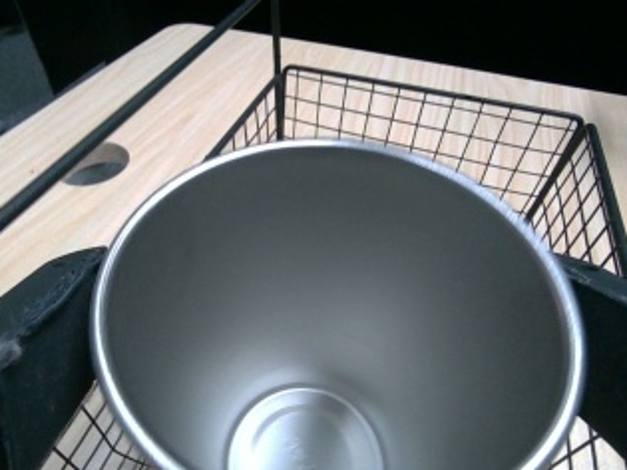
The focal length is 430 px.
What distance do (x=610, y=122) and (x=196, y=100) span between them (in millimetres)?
329

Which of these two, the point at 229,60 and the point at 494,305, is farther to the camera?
the point at 229,60

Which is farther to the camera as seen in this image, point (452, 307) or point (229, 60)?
point (229, 60)

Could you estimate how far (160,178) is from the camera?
27.8 cm

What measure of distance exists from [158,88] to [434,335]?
3.98 inches

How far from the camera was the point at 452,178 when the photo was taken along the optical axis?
0.273 ft

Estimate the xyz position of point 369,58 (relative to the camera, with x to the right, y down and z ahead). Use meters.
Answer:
(0.052, -0.168, 0.418)

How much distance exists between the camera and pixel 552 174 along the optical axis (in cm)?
22.1

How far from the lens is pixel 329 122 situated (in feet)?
1.104

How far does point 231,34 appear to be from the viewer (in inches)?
17.51

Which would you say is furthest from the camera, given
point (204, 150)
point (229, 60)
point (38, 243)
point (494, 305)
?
point (229, 60)

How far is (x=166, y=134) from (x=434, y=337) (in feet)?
0.907

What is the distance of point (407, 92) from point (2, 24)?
2439mm

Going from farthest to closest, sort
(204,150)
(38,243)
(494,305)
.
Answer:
(204,150) > (38,243) > (494,305)

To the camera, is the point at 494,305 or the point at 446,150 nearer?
the point at 494,305

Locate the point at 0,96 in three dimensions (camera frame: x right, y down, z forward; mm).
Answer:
(-1237, -550, 1598)

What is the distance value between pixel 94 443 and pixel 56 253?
0.113 metres

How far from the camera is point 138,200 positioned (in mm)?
262

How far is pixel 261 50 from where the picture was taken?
422mm

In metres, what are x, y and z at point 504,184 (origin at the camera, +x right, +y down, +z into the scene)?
(0.125, -0.033, 0.295)

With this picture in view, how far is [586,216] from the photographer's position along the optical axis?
10.94 inches

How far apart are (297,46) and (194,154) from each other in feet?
0.650

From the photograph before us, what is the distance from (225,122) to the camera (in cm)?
32.9
